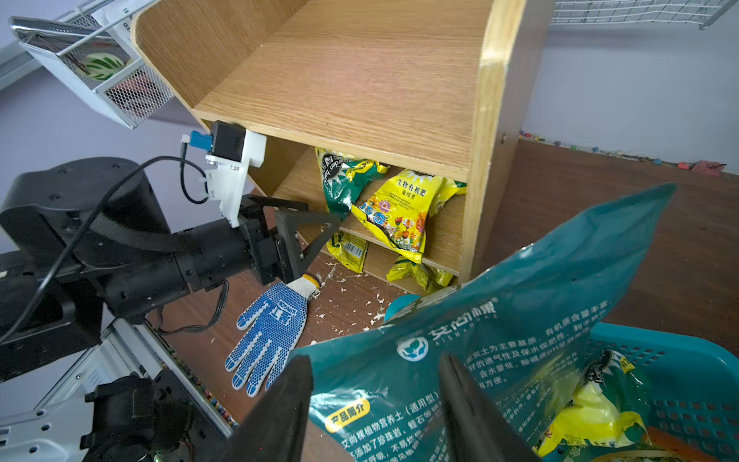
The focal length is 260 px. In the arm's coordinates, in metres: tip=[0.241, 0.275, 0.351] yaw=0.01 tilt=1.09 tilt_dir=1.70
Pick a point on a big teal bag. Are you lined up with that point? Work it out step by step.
Big teal bag: at (368, 416)
Going straight down, the gripper lands at: (394, 388)
Error right in the picture: about -0.017 m
Error up in the picture: about -0.011 m
Picture right, in the arm's axes = (cos(yaw), sin(yaw)) = (cos(0.01), sin(0.01)) = (1.000, 0.010)
Picture up, in the arm's axes = (-sin(yaw), cos(yaw)) = (-0.010, 1.000)
Move = error right * picture right + error up * picture up = -0.017 * (1.000, 0.010) + (-0.011) * (-0.010, 1.000) = (-0.017, -0.011) m
New position = tip + move = (0.241, 0.275) + (-0.017, -0.011) = (0.224, 0.264) m
Length of the move = sqrt((-0.017)^2 + (-0.011)^2) = 0.02025 m
Lined up (within 0.02 m)? 0.02025 >= 0.02, so no
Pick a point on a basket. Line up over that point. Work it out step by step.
Basket: at (673, 363)
Going straight down, the gripper lands at: (394, 388)
Error right in the picture: about 0.271 m
Error up in the picture: about 0.036 m
Picture right, in the arm's axes = (cos(yaw), sin(yaw)) = (cos(0.01), sin(0.01)) = (1.000, 0.010)
Picture up, in the arm's axes = (-sin(yaw), cos(yaw)) = (-0.010, 1.000)
Move = error right * picture right + error up * picture up = 0.271 * (1.000, 0.010) + 0.036 * (-0.010, 1.000) = (0.271, 0.039) m
New position = tip + move = (0.241, 0.275) + (0.271, 0.039) = (0.512, 0.314) m
Length of the move = sqrt(0.271^2 + 0.039^2) = 0.274 m
Already lined up (within 0.02 m)? 0.274 >= 0.02, so no
